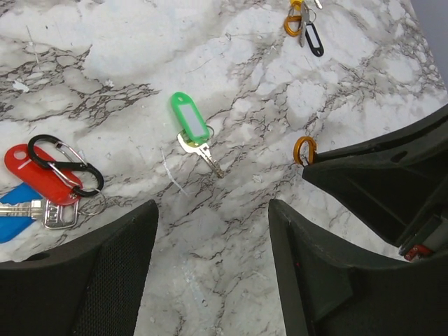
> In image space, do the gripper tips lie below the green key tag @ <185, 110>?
yes
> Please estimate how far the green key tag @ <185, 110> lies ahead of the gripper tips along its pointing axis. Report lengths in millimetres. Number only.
104
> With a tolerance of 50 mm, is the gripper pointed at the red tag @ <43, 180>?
no
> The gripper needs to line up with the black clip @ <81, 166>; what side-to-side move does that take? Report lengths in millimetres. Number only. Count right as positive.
-89
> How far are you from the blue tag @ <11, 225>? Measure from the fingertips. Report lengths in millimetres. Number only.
120
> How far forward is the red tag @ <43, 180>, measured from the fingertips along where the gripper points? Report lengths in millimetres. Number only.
22
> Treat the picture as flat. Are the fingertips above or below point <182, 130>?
below
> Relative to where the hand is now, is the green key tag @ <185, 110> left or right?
left
